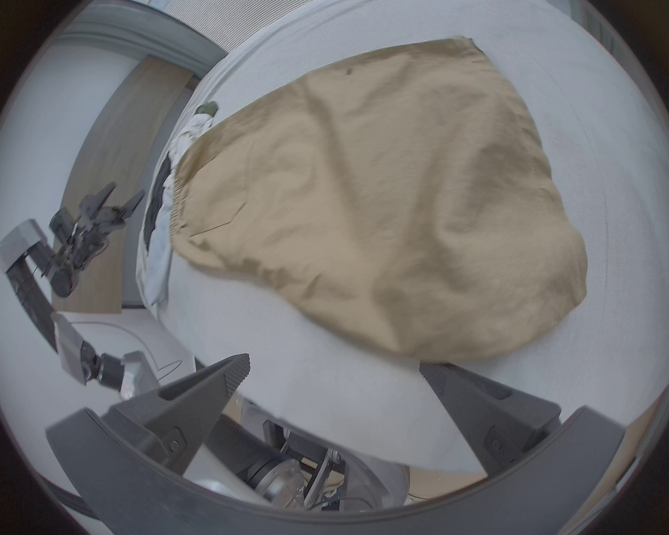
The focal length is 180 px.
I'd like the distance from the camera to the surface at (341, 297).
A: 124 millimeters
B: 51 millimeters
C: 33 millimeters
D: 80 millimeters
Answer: A
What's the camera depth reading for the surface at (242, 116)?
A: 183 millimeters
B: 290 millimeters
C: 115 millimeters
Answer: A
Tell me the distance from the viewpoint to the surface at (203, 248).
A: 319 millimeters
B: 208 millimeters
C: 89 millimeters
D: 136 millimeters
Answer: B
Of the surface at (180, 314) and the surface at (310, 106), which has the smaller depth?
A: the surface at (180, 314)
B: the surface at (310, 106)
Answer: B
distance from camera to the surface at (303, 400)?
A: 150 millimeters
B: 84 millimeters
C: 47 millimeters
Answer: A
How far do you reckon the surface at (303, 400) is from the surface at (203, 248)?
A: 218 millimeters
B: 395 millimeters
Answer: A
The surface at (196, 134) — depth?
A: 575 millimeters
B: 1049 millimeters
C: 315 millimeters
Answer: C
